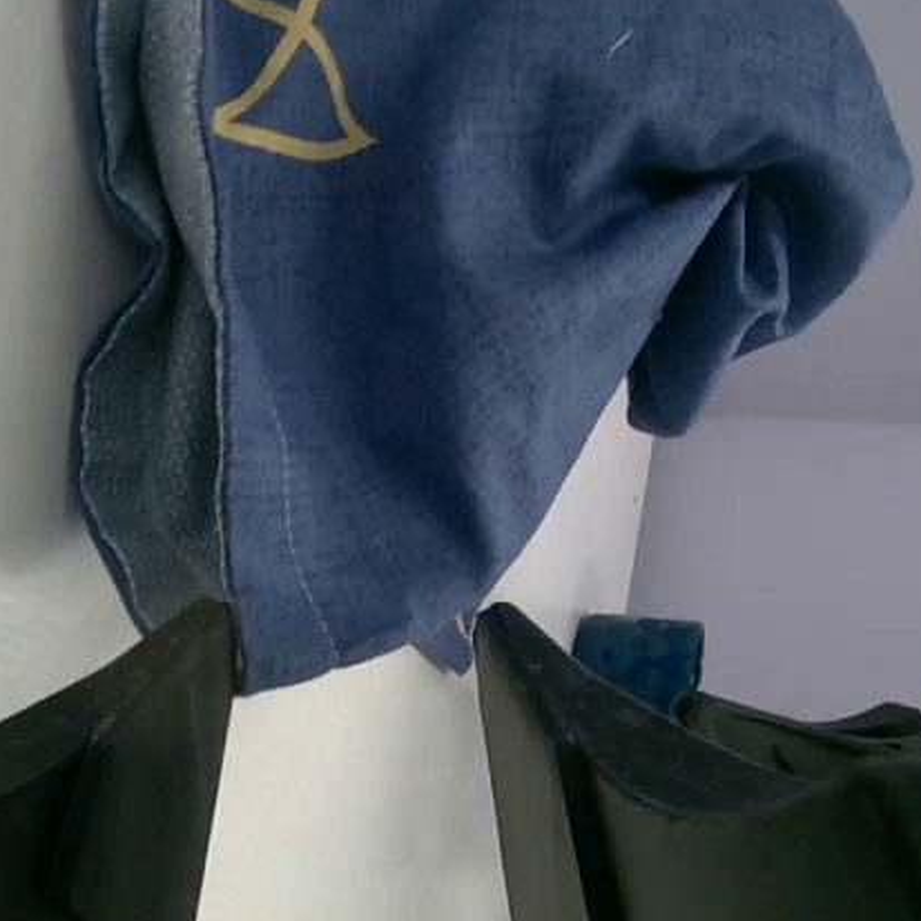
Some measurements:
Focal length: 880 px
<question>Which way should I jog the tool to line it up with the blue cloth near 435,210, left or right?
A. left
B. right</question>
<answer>B.</answer>
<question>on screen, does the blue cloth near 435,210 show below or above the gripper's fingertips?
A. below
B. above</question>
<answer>B.</answer>
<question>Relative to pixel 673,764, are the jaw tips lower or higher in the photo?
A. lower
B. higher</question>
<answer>B.</answer>
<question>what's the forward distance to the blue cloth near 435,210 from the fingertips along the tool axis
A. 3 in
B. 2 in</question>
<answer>A.</answer>
